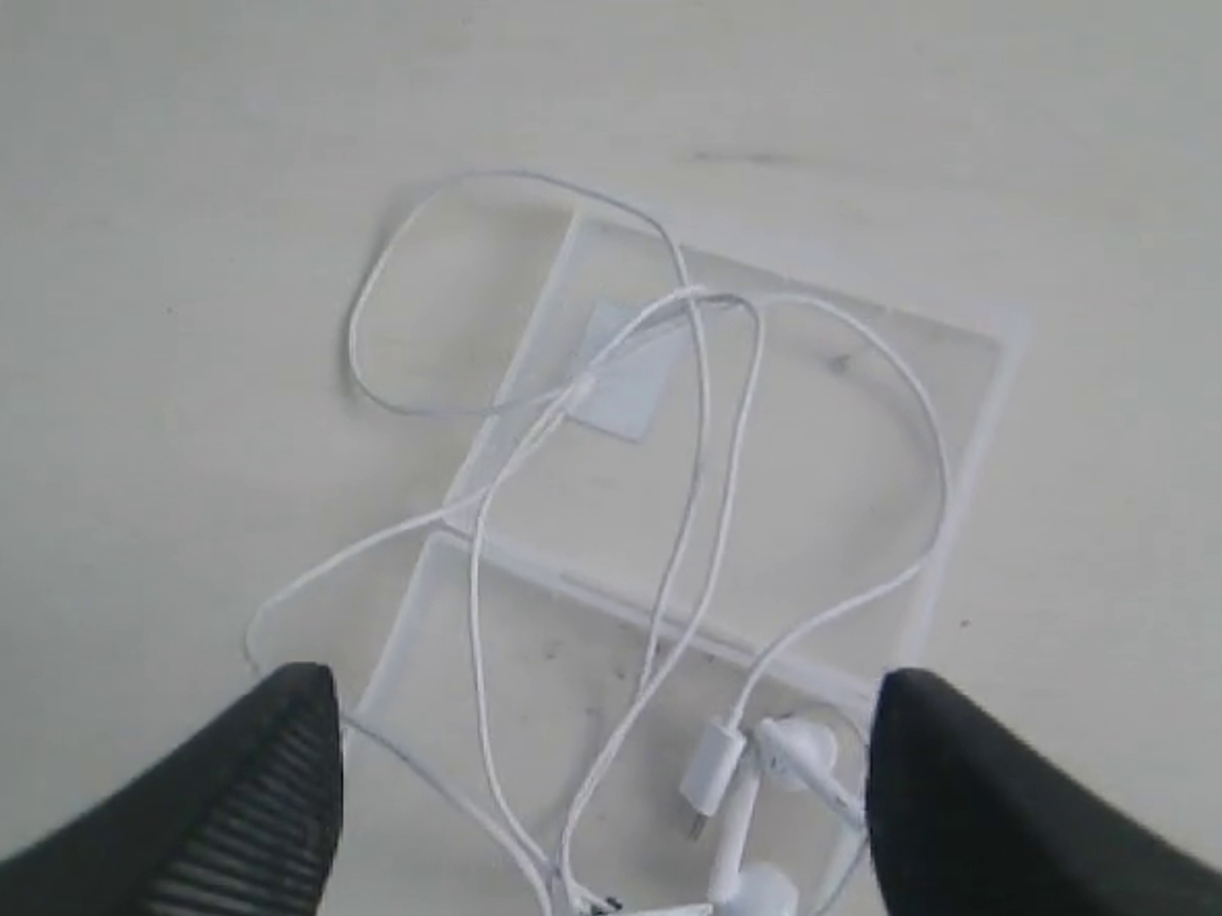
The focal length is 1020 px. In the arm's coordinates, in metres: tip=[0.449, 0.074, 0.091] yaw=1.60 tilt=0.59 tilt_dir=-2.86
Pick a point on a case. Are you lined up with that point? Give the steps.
Case: at (857, 414)
Where the gripper would land: (675, 702)
Gap right in the picture ≈ 0.043 m
Gap up in the picture ≈ 0.069 m
Picture right, in the arm's axes = (cos(yaw), sin(yaw)) = (cos(1.60), sin(1.60)) = (-0.029, 1.000)
Picture up, in the arm's axes = (-sin(yaw), cos(yaw)) = (-1.000, -0.029)
Move = gap right × picture right + gap up × picture up = 0.043 × (-0.029, 1.000) + 0.069 × (-1.000, -0.029) = (-0.070, 0.041) m
Goal = tip + move = (0.449, 0.074) + (-0.070, 0.041) = (0.379, 0.115) m
Distance to move = √((-0.070)² + 0.041²) = 0.081 m
Lined up (within 0.02 m)? 0.081 ≥ 0.02, so no
